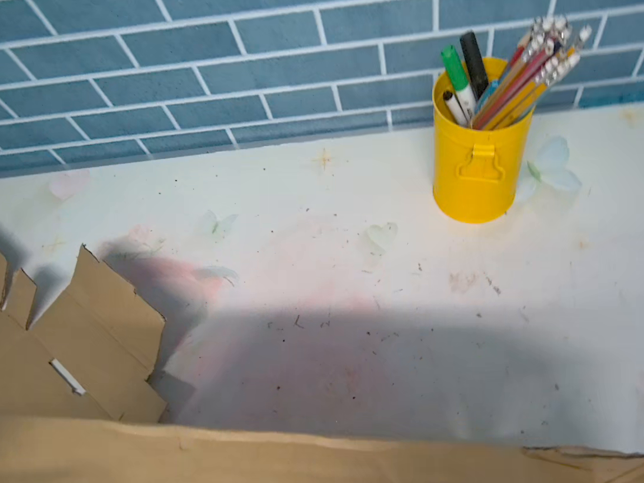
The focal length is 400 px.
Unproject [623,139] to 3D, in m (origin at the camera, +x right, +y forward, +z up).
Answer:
(0.359, 0.436, 0.117)

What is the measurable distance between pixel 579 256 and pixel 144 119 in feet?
1.830

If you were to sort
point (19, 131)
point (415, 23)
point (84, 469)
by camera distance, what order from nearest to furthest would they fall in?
point (84, 469)
point (415, 23)
point (19, 131)

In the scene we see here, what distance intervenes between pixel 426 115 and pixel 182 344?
1.316 feet

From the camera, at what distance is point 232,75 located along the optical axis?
0.538 metres

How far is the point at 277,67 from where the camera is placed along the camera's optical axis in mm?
524

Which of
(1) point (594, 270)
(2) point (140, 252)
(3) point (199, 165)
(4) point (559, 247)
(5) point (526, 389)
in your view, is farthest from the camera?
(3) point (199, 165)

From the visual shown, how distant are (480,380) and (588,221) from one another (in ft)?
0.681

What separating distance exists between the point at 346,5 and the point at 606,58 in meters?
0.316

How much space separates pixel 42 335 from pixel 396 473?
17.53 inches

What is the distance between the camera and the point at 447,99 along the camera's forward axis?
0.393 m

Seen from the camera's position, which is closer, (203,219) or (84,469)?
(84,469)

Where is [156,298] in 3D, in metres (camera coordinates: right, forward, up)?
(-0.172, 0.466, -0.061)

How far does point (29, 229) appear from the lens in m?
0.574

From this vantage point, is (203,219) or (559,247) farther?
(203,219)

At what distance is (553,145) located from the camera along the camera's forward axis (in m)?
0.455

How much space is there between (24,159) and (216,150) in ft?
0.945

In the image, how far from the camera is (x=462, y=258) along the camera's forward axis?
1.309ft

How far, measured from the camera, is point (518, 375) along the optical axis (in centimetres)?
31.7

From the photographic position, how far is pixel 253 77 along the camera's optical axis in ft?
1.761

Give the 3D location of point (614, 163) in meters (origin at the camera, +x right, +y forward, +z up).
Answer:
(0.338, 0.420, 0.087)

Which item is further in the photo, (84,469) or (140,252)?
(140,252)

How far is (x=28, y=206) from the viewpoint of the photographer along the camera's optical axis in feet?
1.969
